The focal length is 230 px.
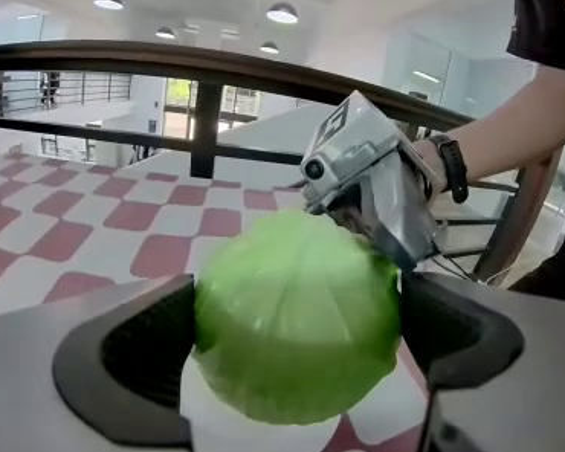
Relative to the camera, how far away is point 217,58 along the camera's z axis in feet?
1.345

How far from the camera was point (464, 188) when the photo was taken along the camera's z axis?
0.200 meters

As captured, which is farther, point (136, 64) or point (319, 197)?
point (136, 64)

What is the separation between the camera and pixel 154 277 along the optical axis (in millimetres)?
247

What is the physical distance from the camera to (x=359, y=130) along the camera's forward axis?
15.9 centimetres

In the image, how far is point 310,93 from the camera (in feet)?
1.570

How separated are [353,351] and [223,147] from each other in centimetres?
55.8

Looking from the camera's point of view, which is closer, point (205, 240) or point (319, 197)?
point (319, 197)

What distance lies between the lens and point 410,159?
0.519 feet

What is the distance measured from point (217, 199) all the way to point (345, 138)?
31.2 cm

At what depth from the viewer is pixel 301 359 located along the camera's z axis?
7.2cm

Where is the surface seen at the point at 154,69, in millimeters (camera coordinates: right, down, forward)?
(-299, -335, 408)

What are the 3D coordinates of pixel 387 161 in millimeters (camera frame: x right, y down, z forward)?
(74, -44, 148)

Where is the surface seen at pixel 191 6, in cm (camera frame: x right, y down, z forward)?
(-236.5, -509.8, 379.1)

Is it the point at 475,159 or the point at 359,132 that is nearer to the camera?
the point at 359,132

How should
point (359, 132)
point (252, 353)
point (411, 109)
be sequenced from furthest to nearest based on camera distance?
point (411, 109), point (359, 132), point (252, 353)

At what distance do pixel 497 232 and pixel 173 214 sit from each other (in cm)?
140.8

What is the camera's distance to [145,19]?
146.75 inches

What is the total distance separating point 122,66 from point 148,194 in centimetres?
32.5

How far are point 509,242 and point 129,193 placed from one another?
1580mm

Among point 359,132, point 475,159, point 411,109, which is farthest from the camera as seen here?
point 411,109

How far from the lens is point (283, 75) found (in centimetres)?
44.6

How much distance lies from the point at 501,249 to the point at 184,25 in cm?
691.4
